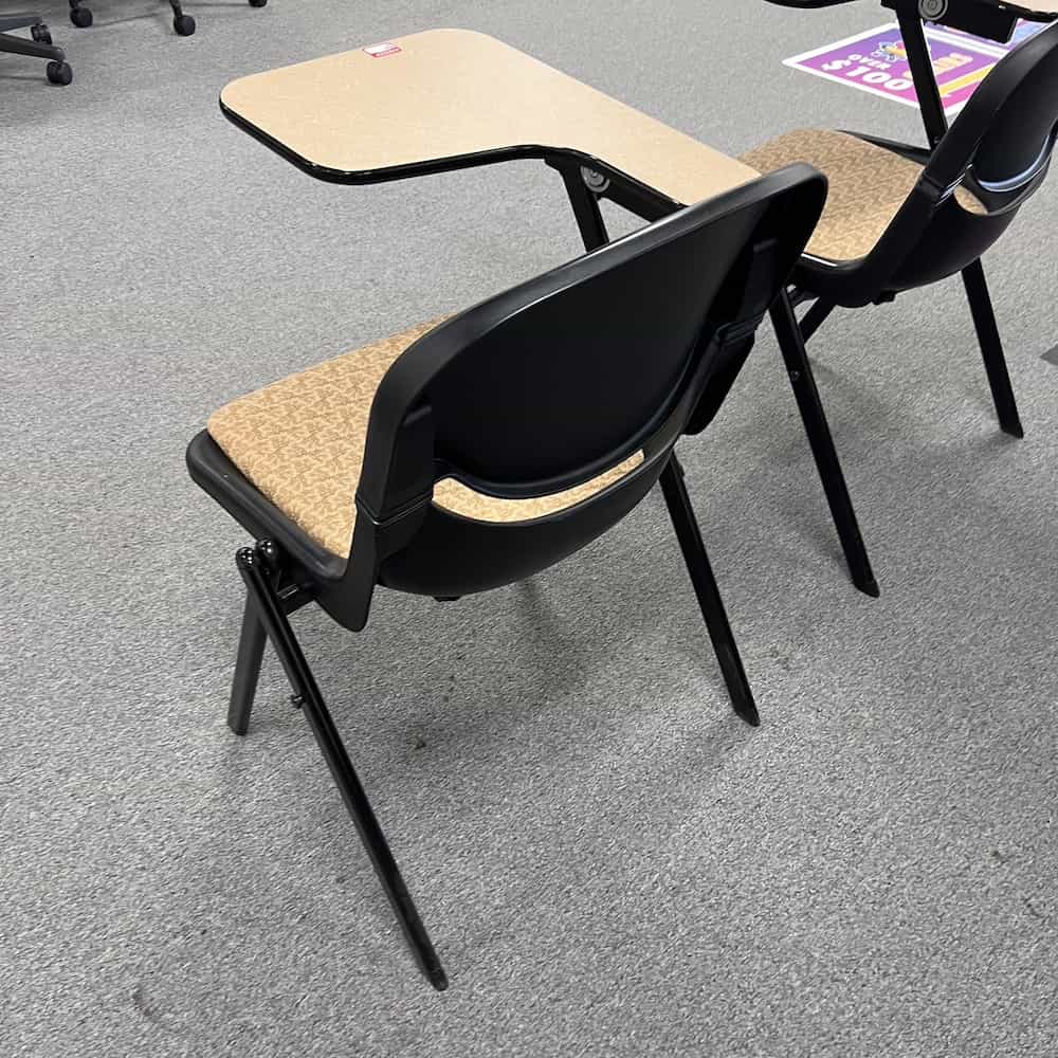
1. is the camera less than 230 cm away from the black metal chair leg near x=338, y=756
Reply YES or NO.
YES
